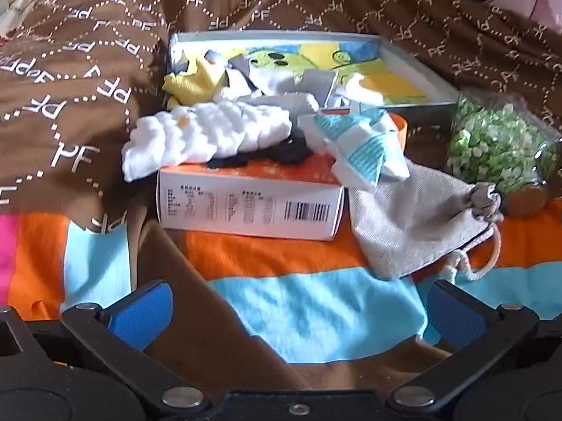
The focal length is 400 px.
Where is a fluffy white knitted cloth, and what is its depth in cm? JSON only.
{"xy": [211, 136], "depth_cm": 26.4}
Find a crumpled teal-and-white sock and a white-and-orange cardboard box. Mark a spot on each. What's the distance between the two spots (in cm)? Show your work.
Crumpled teal-and-white sock: at (361, 147), depth ≈ 25.6 cm
White-and-orange cardboard box: at (250, 197), depth ≈ 26.8 cm
Gap across the image ≈ 8.1 cm
Depth gap = 26.8 - 25.6 = 1.2 cm
Distance = √(gap across the image² + depth gap²) = √(8.1² + 1.2²) = 8.2 cm
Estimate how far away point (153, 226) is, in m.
0.255
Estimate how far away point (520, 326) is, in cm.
8.0
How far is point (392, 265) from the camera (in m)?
0.261
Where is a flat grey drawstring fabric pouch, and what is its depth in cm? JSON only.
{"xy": [422, 216], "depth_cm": 30.6}
